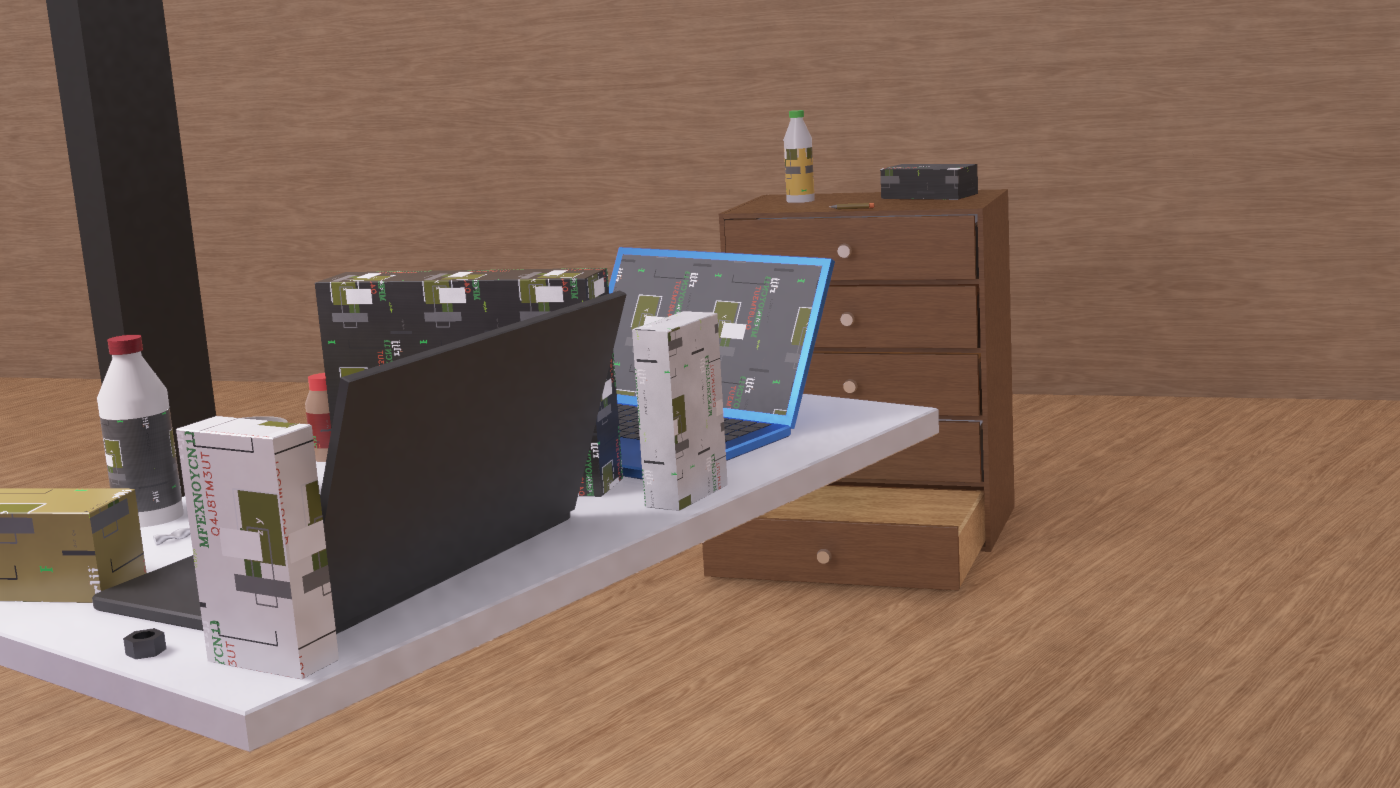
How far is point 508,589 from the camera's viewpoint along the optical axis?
53.09 inches

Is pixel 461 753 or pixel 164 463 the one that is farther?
pixel 461 753

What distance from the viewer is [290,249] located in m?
5.22

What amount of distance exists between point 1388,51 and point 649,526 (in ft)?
10.65

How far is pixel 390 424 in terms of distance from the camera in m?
1.22

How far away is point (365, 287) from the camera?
5.278 feet

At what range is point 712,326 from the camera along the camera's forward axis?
155.8 centimetres

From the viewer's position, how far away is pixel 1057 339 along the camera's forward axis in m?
4.51

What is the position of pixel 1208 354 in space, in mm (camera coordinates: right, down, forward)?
(1325, -103, 4386)

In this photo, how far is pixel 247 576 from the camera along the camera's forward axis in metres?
1.19

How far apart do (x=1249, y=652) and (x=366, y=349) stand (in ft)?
5.63

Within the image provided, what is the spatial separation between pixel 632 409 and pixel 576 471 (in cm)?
37.9

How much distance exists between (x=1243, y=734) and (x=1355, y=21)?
2301 mm

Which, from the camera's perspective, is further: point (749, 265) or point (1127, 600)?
point (1127, 600)

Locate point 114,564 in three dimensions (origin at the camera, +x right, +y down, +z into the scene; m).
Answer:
(-0.485, 0.141, 1.394)

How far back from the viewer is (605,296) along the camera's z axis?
4.676 feet

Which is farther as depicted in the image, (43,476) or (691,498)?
(43,476)

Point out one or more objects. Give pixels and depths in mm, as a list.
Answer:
- box [680,409]: 1519 mm
- nut [144,643]: 1246 mm
